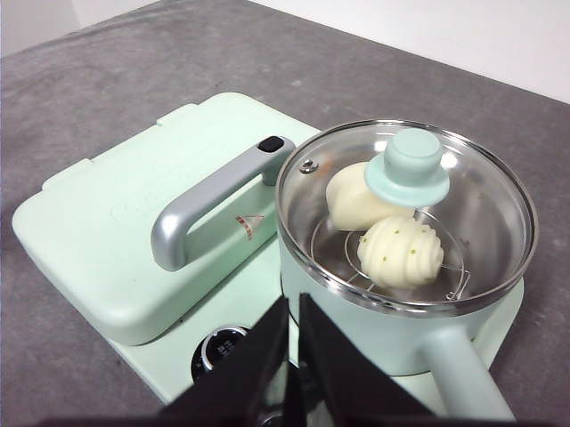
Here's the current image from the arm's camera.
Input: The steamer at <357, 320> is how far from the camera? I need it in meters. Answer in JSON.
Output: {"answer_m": 0.224}
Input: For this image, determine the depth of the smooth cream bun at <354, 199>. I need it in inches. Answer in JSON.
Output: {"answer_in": 11.2}
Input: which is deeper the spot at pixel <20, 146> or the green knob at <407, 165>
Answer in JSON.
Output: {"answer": "spot at pixel <20, 146>"}
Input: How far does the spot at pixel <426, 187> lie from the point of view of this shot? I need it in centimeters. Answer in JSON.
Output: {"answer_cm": 22.7}
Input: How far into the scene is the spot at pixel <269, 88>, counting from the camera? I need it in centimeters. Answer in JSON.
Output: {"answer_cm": 62.2}
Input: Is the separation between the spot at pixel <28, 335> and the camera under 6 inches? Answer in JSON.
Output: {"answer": false}
